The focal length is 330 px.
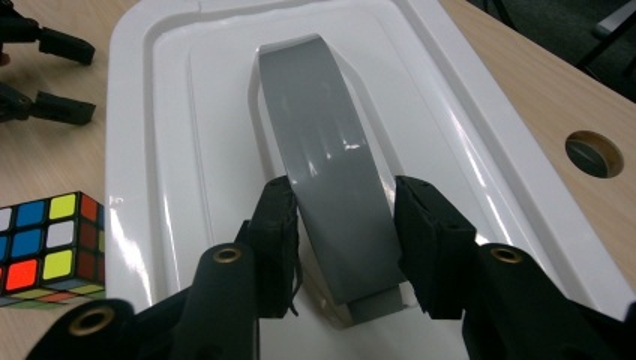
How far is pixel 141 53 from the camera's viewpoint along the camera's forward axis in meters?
0.213

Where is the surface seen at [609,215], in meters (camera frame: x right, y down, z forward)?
(0.240, 0.029, 0.265)

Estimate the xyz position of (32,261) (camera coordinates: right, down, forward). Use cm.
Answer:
(-16.2, 4.7, 18.4)

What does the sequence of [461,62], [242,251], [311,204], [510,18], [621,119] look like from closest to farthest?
1. [242,251]
2. [311,204]
3. [461,62]
4. [621,119]
5. [510,18]

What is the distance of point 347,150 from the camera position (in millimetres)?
96

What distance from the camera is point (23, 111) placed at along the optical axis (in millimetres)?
248

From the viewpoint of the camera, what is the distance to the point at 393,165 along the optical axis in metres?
0.192

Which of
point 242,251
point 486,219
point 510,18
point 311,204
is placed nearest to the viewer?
point 242,251

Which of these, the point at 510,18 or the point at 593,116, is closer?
the point at 593,116

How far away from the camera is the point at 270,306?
0.254ft

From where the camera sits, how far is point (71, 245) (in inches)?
7.45

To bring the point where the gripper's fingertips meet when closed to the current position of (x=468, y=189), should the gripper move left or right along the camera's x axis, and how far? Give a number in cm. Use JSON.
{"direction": "right", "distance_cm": 7.9}

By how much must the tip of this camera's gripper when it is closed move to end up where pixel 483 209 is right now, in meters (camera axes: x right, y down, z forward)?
(0.085, 0.010, 0.071)

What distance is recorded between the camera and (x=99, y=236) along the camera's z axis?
0.213m

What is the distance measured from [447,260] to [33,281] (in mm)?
219

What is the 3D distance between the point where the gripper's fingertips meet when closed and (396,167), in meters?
0.088

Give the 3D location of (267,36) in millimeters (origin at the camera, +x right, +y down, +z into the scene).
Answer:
(-35, -100, 228)

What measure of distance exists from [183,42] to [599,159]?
0.373 meters

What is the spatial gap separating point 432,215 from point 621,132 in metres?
0.345

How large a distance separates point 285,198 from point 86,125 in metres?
0.290

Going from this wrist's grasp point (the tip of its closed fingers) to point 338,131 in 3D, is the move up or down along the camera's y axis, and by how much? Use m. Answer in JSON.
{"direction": "up", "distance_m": 0.021}

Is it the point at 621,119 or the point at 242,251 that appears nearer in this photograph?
the point at 242,251

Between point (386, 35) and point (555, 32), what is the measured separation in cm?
147.8

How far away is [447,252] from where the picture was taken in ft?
0.240

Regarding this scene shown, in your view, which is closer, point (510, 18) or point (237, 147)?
point (237, 147)

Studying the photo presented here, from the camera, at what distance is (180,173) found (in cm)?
18.8

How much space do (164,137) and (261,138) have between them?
0.059 m
